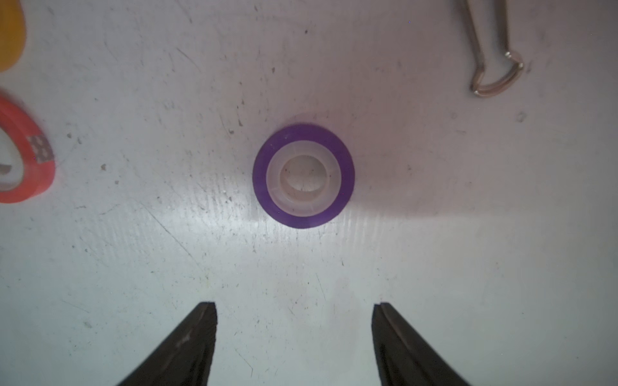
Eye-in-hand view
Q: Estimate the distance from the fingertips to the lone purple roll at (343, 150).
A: 3.0 in
